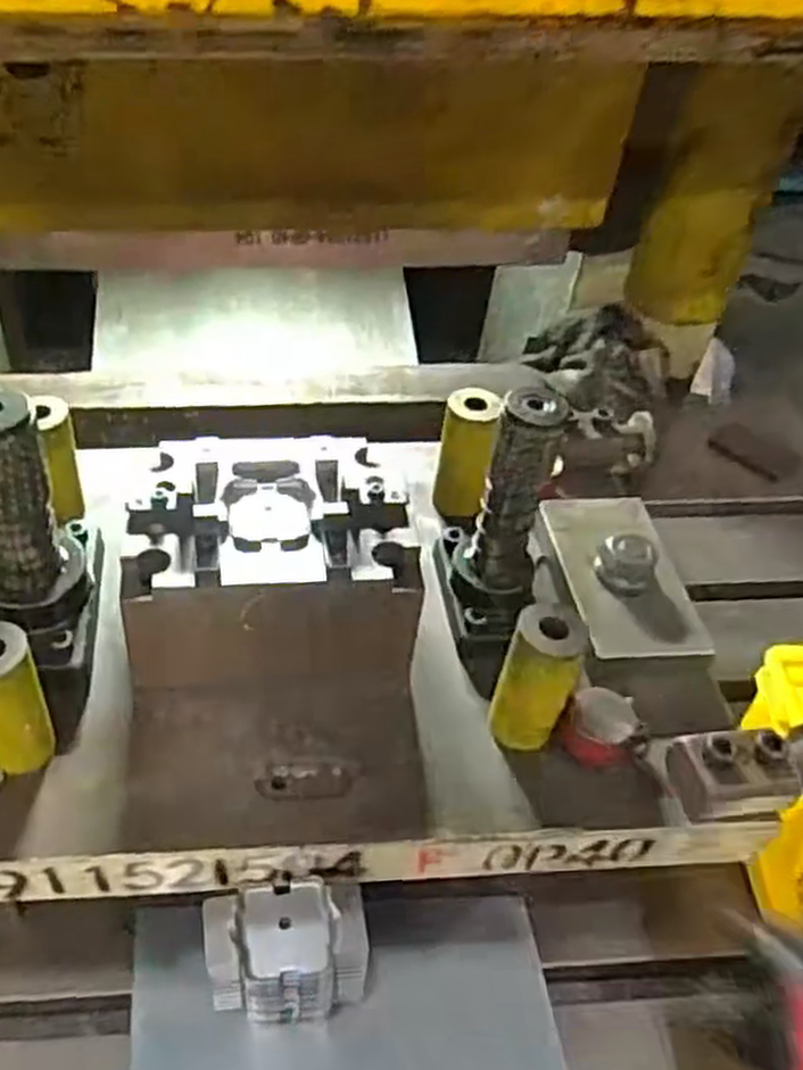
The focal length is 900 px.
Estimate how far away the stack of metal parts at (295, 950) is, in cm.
53.9
